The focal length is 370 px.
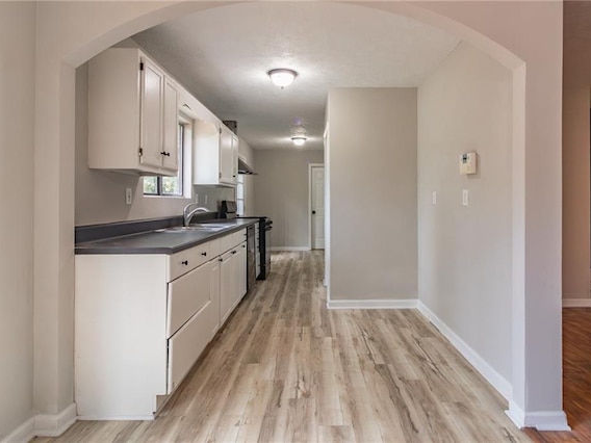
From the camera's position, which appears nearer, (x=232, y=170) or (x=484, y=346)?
(x=484, y=346)

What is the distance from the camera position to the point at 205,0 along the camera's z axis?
1.73 m

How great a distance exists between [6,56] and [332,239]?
3013 mm

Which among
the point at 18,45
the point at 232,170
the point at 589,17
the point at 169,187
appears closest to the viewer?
the point at 18,45

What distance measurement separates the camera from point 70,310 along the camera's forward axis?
1.80 meters

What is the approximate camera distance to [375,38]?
2.73 meters

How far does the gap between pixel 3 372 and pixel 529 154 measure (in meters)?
2.57

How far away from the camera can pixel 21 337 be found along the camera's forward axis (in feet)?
5.38

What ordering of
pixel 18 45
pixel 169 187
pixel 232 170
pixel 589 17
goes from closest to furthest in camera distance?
pixel 18 45 < pixel 589 17 < pixel 169 187 < pixel 232 170

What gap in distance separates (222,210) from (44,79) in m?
3.67

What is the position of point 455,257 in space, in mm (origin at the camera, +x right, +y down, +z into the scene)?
(1246, 280, 2886)

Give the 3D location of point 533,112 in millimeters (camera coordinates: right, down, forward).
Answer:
(1141, -523, 1782)

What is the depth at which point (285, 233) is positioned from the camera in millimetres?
9005

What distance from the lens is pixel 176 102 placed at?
276 centimetres

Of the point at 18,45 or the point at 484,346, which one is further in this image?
the point at 484,346

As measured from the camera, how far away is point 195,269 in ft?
7.53

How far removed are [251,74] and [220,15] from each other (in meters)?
1.08

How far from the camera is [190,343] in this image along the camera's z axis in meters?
2.19

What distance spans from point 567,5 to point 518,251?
5.27 ft

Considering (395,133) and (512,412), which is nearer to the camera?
(512,412)

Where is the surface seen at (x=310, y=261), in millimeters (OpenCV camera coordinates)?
(295, 791, 7252)

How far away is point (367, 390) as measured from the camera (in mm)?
2135

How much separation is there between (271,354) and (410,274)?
74.7 inches
